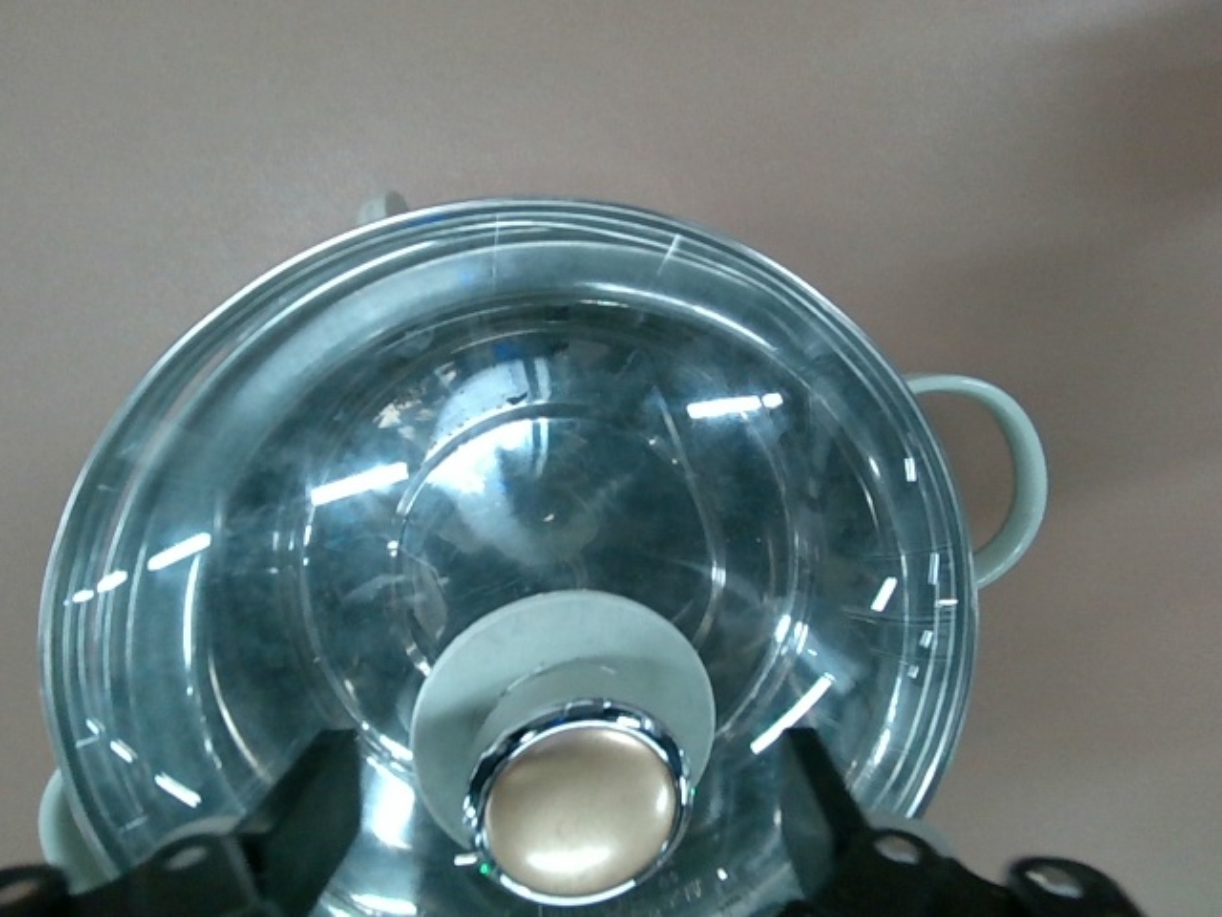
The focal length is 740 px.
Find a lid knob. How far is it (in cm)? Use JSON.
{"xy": [579, 807], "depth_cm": 13.8}
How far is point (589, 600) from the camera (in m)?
0.158
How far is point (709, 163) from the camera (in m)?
0.318
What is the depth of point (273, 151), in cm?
29.7
